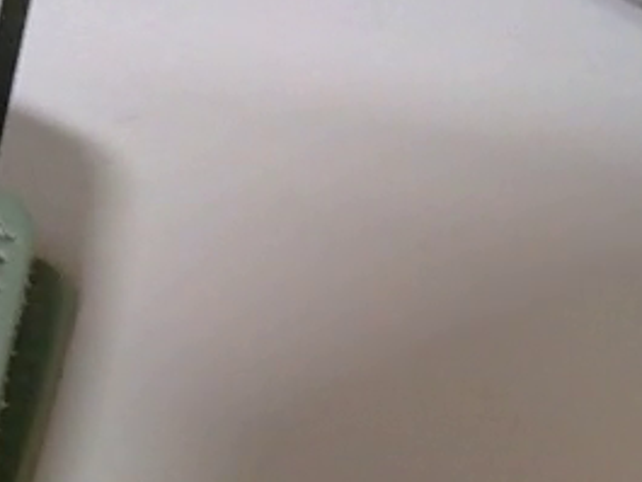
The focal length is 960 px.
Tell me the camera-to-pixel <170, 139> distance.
0.106m
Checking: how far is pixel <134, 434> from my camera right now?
0.103m
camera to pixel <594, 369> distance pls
0.094m
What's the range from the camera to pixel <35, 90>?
0.110m
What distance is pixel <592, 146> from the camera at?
0.097m
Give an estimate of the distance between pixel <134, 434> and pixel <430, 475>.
0.033m
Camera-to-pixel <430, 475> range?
0.096m
